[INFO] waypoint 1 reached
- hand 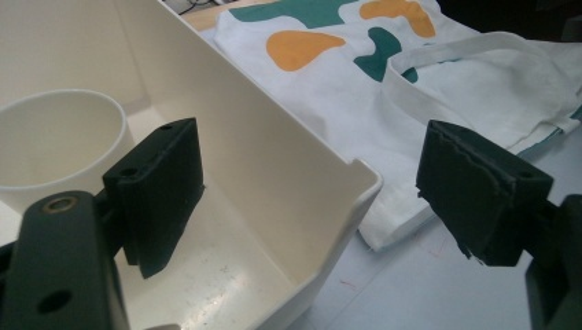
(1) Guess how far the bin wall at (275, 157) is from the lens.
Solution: 178mm from the camera.
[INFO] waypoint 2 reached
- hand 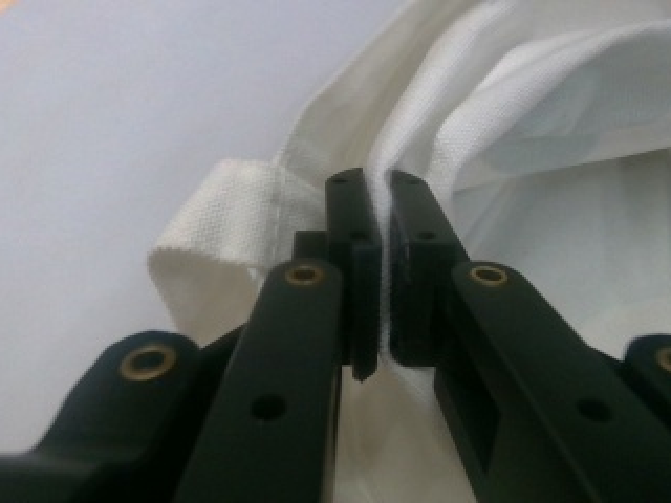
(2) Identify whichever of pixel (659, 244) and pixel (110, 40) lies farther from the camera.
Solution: pixel (110, 40)
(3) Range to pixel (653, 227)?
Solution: 176mm.
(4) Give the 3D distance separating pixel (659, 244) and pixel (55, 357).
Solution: Roughly 240mm in a straight line.
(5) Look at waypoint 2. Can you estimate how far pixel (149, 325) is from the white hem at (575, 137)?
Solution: Approximately 181mm.
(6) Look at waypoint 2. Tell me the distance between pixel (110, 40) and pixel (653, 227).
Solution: The distance is about 282mm.
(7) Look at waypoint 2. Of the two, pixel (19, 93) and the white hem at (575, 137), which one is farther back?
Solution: That would be pixel (19, 93).
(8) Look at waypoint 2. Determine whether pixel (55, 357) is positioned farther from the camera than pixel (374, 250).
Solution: Yes
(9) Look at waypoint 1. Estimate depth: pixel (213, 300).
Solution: Maybe 207mm.
